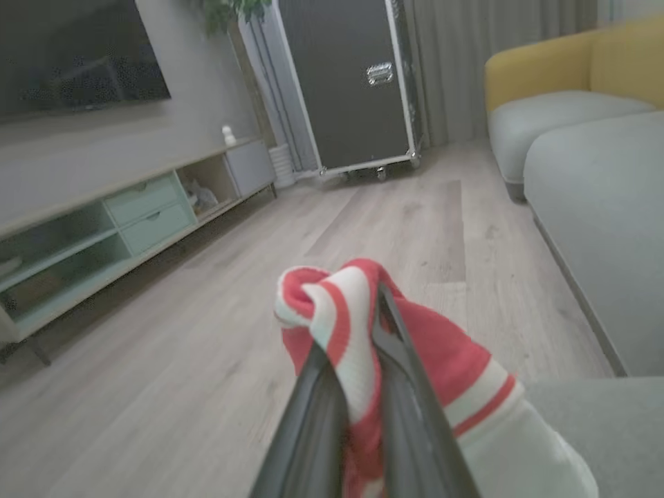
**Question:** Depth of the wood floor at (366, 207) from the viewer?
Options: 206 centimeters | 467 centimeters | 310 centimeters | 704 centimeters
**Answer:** 206 centimeters

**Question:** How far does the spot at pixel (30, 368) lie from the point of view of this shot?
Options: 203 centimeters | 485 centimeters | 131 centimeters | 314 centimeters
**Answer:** 131 centimeters

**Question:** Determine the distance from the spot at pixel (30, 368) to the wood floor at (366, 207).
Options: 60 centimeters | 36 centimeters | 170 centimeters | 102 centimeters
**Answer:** 170 centimeters

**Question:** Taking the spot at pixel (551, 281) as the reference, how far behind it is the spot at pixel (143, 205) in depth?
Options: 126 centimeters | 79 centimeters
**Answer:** 79 centimeters

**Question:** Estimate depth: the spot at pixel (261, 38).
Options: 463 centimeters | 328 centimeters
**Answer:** 328 centimeters

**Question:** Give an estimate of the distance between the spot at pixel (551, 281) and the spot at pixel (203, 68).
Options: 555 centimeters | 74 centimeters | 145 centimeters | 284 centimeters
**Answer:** 284 centimeters

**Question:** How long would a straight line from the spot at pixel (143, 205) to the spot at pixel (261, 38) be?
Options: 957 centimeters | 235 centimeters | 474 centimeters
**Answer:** 235 centimeters

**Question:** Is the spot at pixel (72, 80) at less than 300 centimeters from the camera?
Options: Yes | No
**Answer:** Yes

